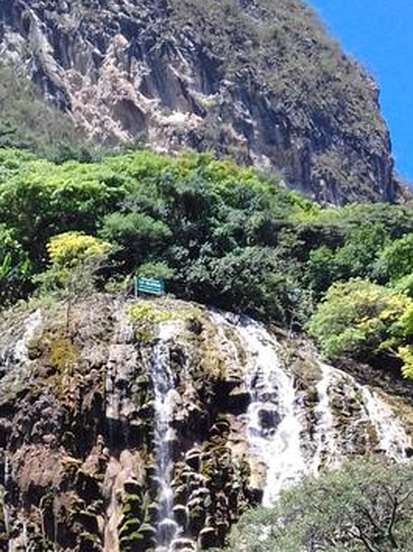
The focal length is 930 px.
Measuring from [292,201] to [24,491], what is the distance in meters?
19.8

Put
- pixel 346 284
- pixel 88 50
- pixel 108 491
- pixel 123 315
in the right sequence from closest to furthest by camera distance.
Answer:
1. pixel 108 491
2. pixel 123 315
3. pixel 346 284
4. pixel 88 50

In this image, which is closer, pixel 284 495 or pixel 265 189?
pixel 284 495

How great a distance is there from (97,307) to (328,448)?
557 centimetres

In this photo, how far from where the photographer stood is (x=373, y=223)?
2836 centimetres

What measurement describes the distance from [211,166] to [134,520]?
54.1 feet

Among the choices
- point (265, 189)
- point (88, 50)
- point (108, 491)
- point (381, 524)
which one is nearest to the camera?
point (381, 524)

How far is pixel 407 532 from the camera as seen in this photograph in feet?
36.0

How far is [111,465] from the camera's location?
16.1 meters

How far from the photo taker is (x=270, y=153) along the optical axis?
202 ft

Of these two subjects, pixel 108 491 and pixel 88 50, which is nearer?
pixel 108 491

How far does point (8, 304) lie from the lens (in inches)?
862

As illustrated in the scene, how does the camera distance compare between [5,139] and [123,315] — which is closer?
[123,315]

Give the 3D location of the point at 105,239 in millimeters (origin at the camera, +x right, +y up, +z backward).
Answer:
(-2437, 878, -22510)

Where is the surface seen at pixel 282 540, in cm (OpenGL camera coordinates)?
(86, -296, -1038)

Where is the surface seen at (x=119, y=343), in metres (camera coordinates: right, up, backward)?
(-1.67, -1.30, -17.89)

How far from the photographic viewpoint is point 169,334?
59.6ft

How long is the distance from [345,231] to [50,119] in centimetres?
2870

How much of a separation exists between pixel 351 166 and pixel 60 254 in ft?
153

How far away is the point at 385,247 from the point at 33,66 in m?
38.4

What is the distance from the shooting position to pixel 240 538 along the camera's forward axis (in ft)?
37.4

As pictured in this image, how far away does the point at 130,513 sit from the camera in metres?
15.2

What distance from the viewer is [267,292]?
21781 mm
